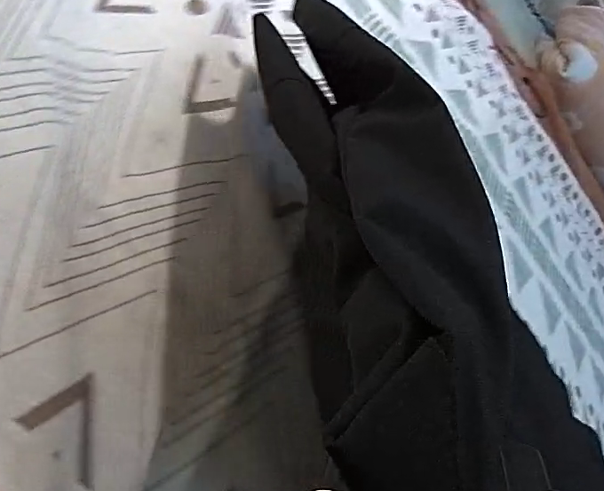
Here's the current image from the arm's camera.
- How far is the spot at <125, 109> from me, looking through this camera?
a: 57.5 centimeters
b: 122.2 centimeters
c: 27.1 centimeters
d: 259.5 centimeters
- c
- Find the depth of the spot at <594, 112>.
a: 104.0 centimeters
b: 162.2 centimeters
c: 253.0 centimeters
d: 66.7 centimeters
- a
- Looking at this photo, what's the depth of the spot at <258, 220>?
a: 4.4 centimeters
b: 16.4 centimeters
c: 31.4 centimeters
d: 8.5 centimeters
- c
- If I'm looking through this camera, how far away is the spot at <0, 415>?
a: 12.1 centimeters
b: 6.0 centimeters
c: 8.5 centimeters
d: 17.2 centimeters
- d
